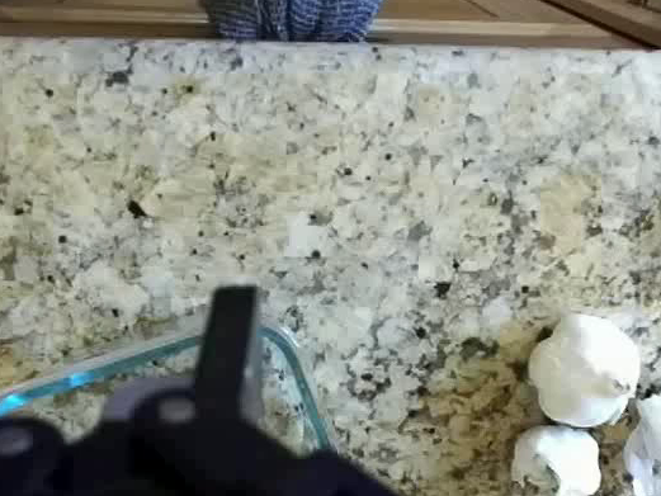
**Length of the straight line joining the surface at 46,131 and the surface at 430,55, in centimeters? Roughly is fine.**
About 19 cm.

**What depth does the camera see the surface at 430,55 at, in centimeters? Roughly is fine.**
About 47 cm.

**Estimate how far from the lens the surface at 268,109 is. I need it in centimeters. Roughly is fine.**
About 47 cm.

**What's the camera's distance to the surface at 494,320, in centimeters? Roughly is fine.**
About 52 cm.

